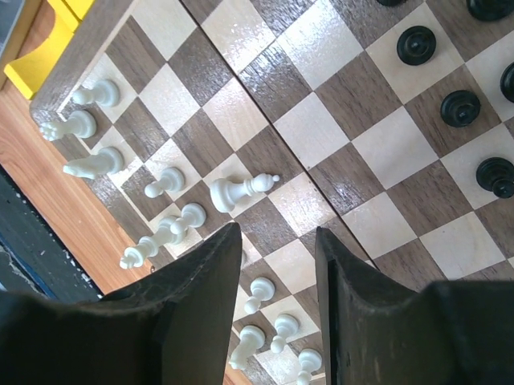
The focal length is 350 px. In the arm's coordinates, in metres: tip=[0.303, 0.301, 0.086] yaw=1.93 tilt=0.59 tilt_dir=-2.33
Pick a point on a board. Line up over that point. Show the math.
Board: pixel (269, 86)
Going straight down, the gripper lands at: (303, 195)
Gap right in the picture ≈ -0.018 m
Gap up in the picture ≈ 0.058 m
Picture right, in the arm's axes = (cos(yaw), sin(yaw)) = (cos(1.93), sin(1.93)) = (-0.352, 0.936)
Picture up, in the arm's axes = (-sin(yaw), cos(yaw)) = (-0.936, -0.352)
Move = gap right × picture right + gap up × picture up = -0.018 × (-0.352, 0.936) + 0.058 × (-0.936, -0.352) = (-0.048, -0.037) m
New position = tip + move = (0.303, 0.301) + (-0.048, -0.037) = (0.255, 0.264) m
Length of the move = √((-0.048)² + (-0.037)²) = 0.061 m
Already lined up (within 0.02 m)? 0.061 ≥ 0.02, so no
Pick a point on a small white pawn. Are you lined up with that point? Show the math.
Small white pawn: pixel (103, 95)
Going straight down, the gripper lands at: (303, 195)
Gap right in the picture ≈ -0.120 m
Gap up in the picture ≈ 0.053 m
Picture right, in the arm's axes = (cos(yaw), sin(yaw)) = (cos(1.93), sin(1.93)) = (-0.352, 0.936)
Picture up, in the arm's axes = (-sin(yaw), cos(yaw)) = (-0.936, -0.352)
Move = gap right × picture right + gap up × picture up = -0.120 × (-0.352, 0.936) + 0.053 × (-0.936, -0.352) = (-0.007, -0.131) m
New position = tip + move = (0.303, 0.301) + (-0.007, -0.131) = (0.296, 0.170) m
Length of the move = √((-0.007)² + (-0.131)²) = 0.131 m
Lined up (within 0.02 m)? 0.131 ≥ 0.02, so no
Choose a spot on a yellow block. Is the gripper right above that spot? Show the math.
Yellow block: pixel (27, 70)
Going straight down, the gripper lands at: (303, 195)
Gap right in the picture ≈ -0.192 m
Gap up in the picture ≈ 0.068 m
Picture right, in the arm's axes = (cos(yaw), sin(yaw)) = (cos(1.93), sin(1.93)) = (-0.352, 0.936)
Picture up, in the arm's axes = (-sin(yaw), cos(yaw)) = (-0.936, -0.352)
Move = gap right × picture right + gap up × picture up = -0.192 × (-0.352, 0.936) + 0.068 × (-0.936, -0.352) = (0.004, -0.204) m
New position = tip + move = (0.303, 0.301) + (0.004, -0.204) = (0.307, 0.097) m
Length of the move = √(0.004² + (-0.204)²) = 0.204 m
Lined up (within 0.02 m)? 0.204 ≥ 0.02, so no
